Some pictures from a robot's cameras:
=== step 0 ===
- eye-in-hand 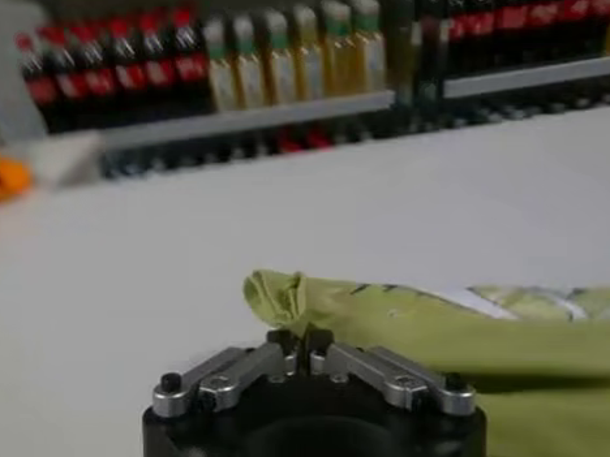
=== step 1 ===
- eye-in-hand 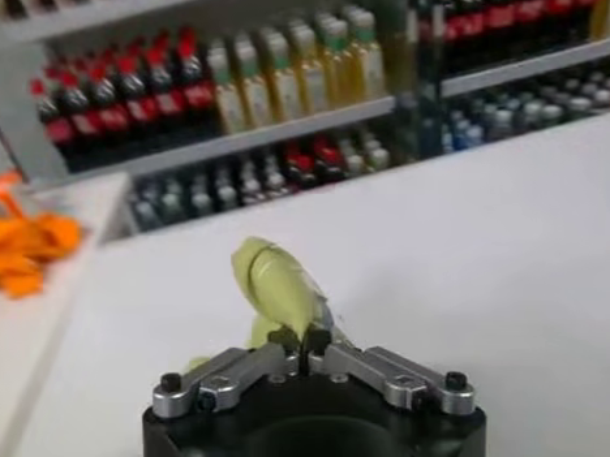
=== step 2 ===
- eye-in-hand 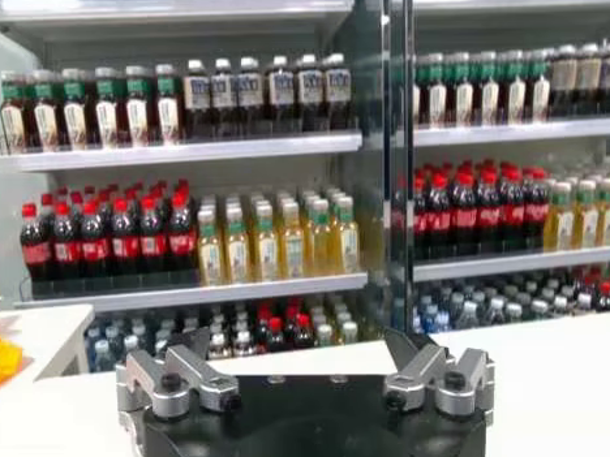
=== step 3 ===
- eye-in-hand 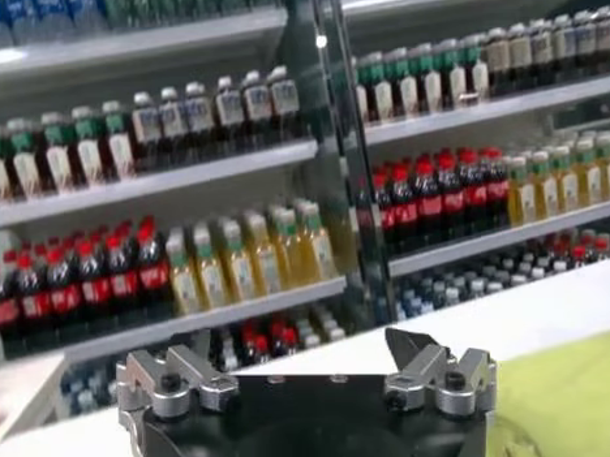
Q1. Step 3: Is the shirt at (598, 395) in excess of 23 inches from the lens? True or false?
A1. False

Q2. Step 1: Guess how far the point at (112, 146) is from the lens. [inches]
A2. Depth: 40.8 inches.

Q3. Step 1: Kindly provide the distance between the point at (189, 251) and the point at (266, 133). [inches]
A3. Just about 23.0 inches.

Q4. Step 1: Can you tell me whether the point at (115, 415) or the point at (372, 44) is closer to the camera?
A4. The point at (115, 415), it seems.

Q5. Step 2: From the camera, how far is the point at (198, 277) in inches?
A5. Around 42.5 inches.

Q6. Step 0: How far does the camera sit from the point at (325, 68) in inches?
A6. It's 40.4 inches away.

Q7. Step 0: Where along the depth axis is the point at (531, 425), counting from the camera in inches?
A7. 9.5 inches from the camera.

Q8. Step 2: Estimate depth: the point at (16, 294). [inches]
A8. About 40.2 inches.

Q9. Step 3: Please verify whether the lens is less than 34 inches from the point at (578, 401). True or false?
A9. True

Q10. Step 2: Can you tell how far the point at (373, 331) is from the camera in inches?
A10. 44.6 inches, roughly.

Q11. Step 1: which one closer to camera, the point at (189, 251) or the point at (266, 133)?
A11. The point at (189, 251) is the nearer one.

